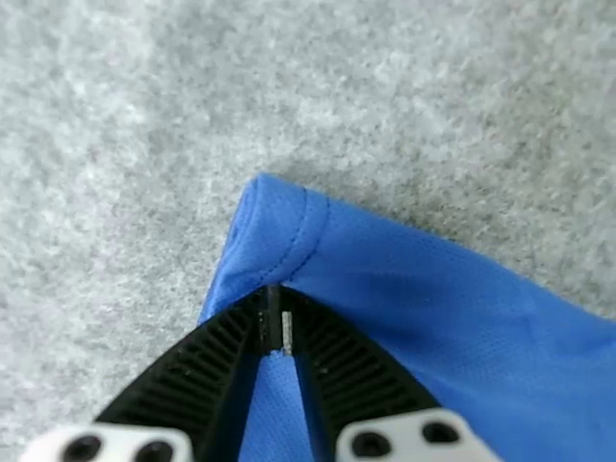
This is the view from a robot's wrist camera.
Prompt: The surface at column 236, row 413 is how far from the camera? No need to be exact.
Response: The camera sees the surface at column 236, row 413 at a depth of 96 mm.

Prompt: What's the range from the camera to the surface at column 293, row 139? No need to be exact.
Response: The z-distance from the camera to the surface at column 293, row 139 is 104 mm.

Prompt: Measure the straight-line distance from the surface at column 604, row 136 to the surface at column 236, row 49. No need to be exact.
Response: The surface at column 604, row 136 and the surface at column 236, row 49 are 89 mm apart.

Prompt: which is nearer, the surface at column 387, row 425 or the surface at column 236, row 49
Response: Looking at the surface at column 387, row 425 and the surface at column 236, row 49, what sits nearer the lens is the surface at column 387, row 425.

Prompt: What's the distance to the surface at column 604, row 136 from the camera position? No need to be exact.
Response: The distance from the camera to the surface at column 604, row 136 comes out to 104 mm.

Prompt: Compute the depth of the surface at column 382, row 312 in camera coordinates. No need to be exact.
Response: The photo places the surface at column 382, row 312 at a depth of 119 mm.

